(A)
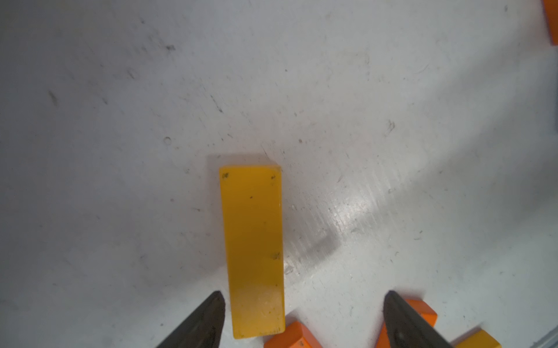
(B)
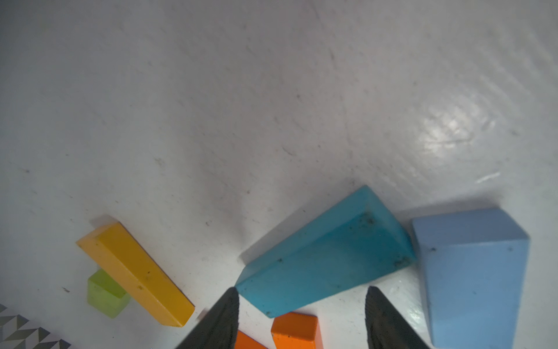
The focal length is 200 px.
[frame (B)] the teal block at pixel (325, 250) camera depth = 8.1 centimetres
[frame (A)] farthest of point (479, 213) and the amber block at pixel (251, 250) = Point (479, 213)
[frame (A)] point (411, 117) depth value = 11.5 centimetres
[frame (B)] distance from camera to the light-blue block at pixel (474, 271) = 6.7 centimetres
